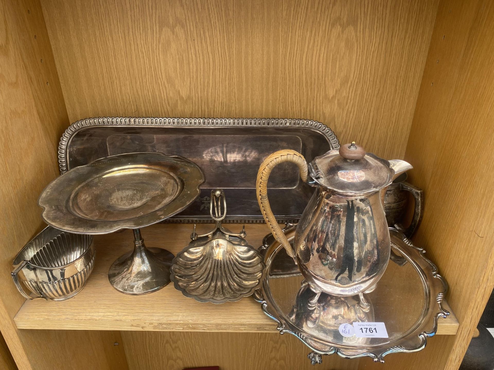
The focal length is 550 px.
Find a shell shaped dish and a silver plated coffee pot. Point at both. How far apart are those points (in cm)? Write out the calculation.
Shell shaped dish: pixel (218, 268), depth ≈ 78.8 cm
Silver plated coffee pot: pixel (337, 219), depth ≈ 67.4 cm
Gap across the image ≈ 17.2 cm
Depth gap = 78.8 - 67.4 = 11.4 cm
Total distance = √(gap across the image² + depth gap²) = √(17.2² + 11.4²) = 20.6 cm
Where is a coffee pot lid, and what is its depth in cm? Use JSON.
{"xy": [351, 170], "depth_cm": 66.6}
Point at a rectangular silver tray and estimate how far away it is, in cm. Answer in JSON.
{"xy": [212, 154], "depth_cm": 88.0}
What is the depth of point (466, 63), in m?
0.71
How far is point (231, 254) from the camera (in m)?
0.80
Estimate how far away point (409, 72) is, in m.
0.84
